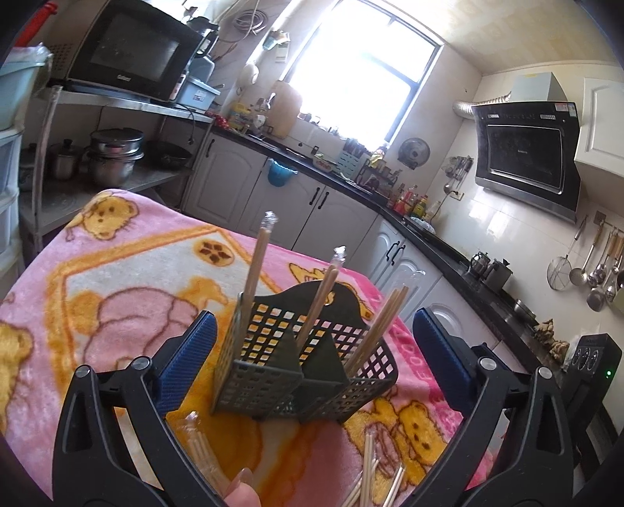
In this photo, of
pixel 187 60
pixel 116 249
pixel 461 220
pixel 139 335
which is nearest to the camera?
pixel 139 335

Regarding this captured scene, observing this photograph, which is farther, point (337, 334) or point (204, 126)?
point (204, 126)

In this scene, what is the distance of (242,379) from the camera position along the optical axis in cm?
17.4

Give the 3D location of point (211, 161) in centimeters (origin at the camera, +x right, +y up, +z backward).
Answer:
(-63.5, 56.0, -137.6)

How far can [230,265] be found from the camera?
45.3 centimetres

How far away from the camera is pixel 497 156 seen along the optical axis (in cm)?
112.6

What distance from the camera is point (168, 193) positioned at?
1368mm

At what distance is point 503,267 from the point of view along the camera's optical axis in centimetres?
93.1

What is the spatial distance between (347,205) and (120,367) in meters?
1.501

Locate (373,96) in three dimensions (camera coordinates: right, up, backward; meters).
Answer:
(0.574, 1.399, -1.839)

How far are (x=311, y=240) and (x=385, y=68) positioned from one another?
5.894 feet

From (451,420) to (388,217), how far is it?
1244 millimetres

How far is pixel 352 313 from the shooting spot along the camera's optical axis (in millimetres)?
258

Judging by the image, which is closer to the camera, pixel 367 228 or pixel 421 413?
pixel 421 413

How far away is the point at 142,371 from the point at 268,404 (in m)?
0.189

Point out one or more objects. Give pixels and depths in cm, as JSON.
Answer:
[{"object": "blanket", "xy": [116, 273], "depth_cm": 27.1}, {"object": "basket", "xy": [307, 362], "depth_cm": 26.4}, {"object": "wrapped chopsticks", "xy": [254, 268], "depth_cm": 21.5}]

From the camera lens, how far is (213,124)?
4.129 feet

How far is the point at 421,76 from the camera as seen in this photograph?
5.751 feet
